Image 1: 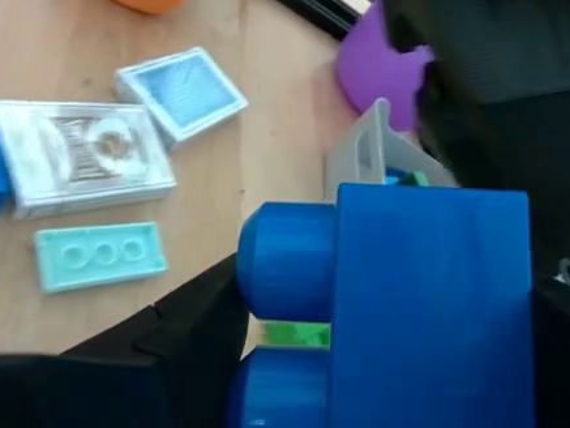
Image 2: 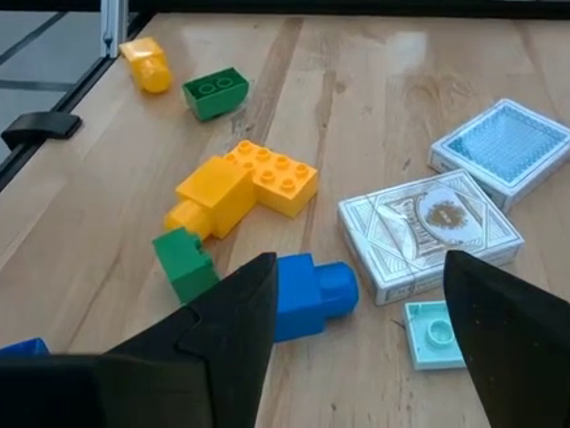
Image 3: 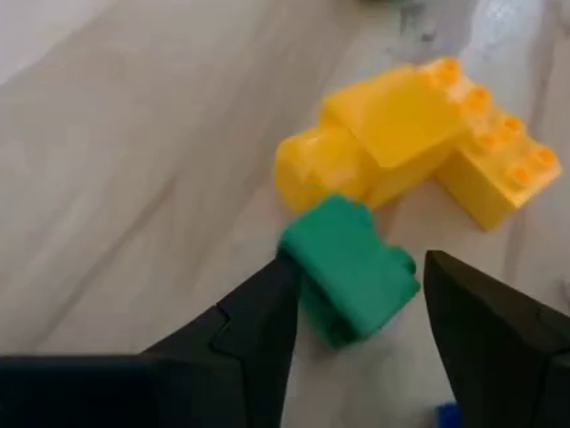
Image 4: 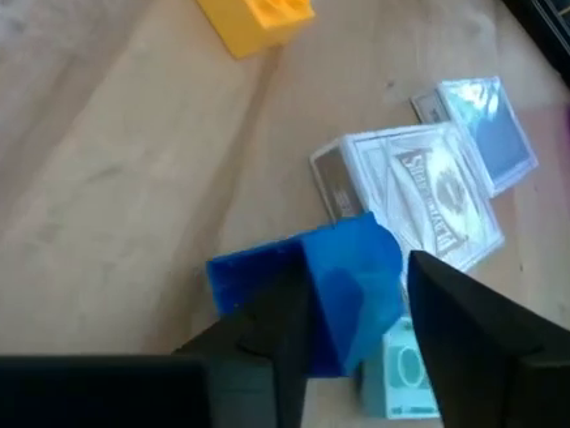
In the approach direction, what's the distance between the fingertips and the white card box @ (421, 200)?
2.3 in
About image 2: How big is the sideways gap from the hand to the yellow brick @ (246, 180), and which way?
2.3 in to the left
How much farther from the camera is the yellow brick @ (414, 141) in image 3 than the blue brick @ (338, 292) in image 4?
1.3 in
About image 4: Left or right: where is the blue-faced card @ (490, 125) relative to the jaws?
right
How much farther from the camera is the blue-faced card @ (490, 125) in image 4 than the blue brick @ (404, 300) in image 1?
6.2 in
